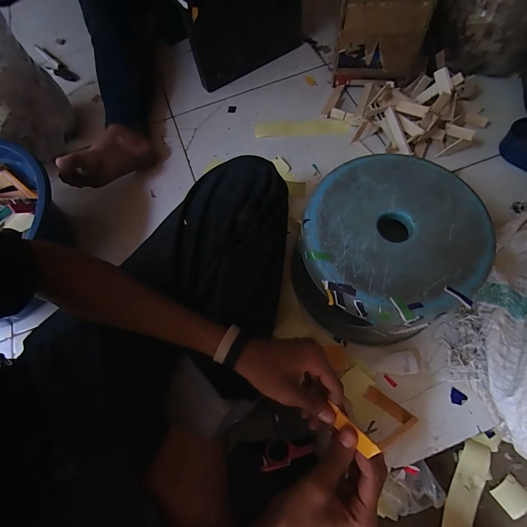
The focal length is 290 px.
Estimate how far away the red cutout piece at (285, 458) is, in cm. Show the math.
Edges: (261, 461), (312, 445)
Physical span: about 6.9 cm
Span in the image = sqrt((312 - 261)^2 + (461 - 445)^2) = 53 px
Distance = focal length * physical span / span in the image = 290 * 6.9 / 53 = 37.8 cm
